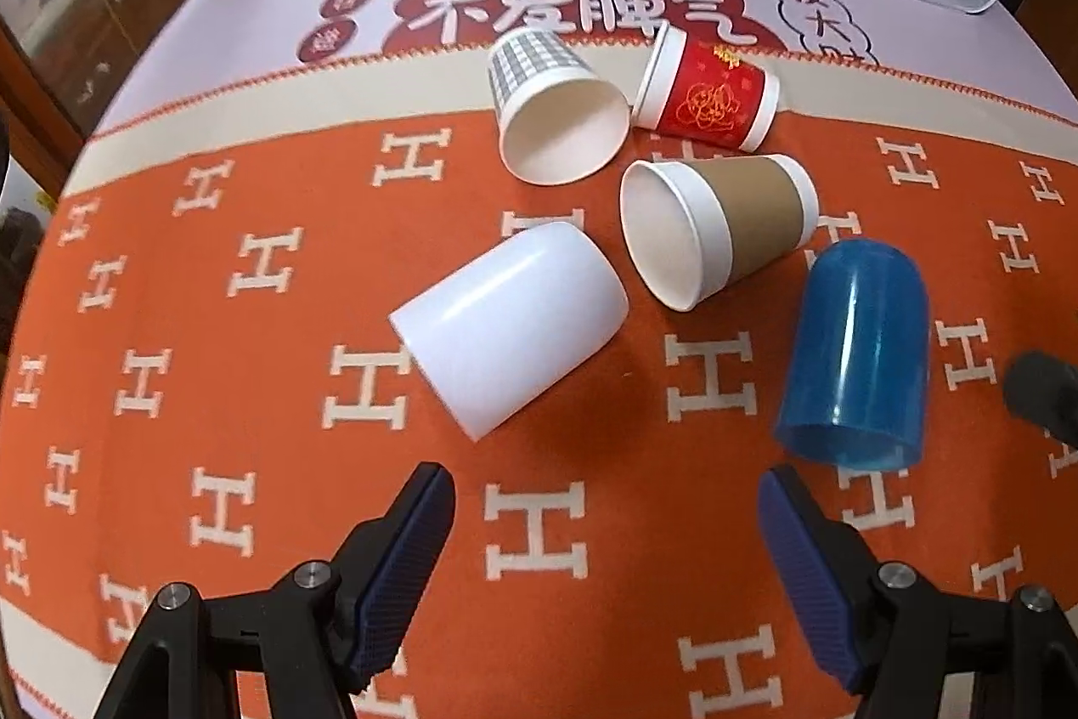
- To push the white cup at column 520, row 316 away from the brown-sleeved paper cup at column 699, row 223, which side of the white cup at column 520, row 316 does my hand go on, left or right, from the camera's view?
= right
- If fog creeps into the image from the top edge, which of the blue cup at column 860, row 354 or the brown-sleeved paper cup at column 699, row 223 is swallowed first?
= the brown-sleeved paper cup
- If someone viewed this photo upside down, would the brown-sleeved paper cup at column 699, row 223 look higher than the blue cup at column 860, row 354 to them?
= no
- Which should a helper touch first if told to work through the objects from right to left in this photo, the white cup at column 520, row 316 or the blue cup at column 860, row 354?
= the blue cup
